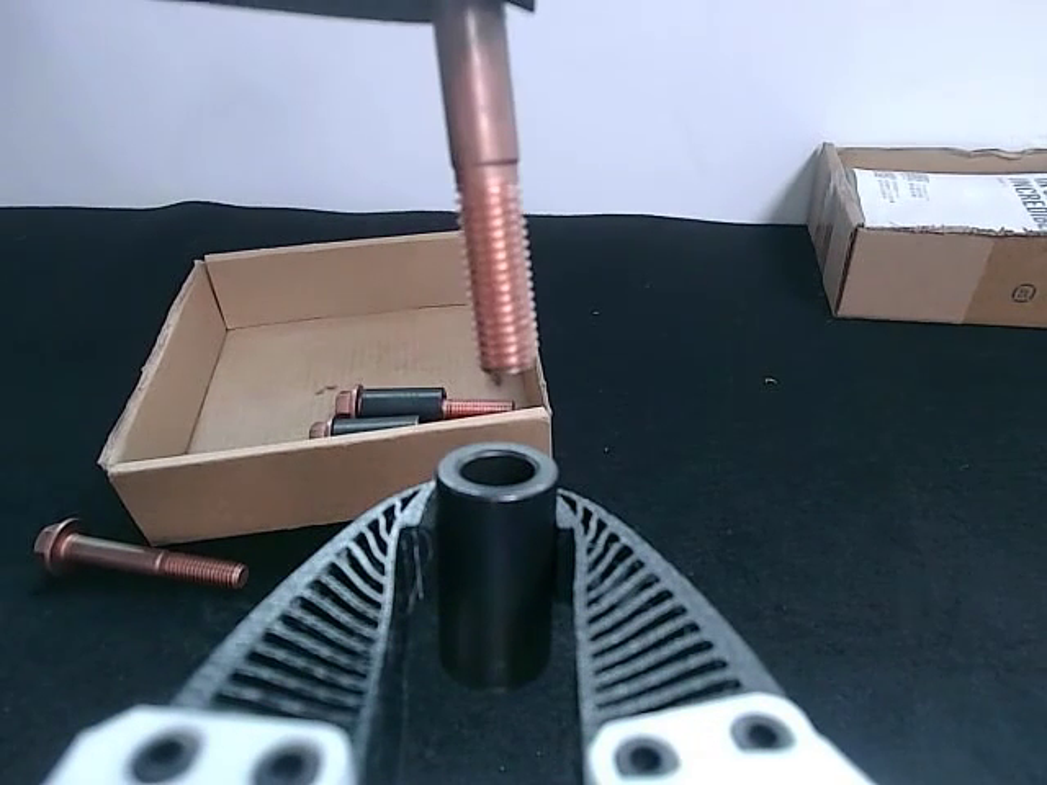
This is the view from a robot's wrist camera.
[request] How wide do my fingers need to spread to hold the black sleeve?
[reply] 19 mm
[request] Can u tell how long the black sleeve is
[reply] 41 mm
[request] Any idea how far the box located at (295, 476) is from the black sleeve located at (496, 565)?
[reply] 166 mm
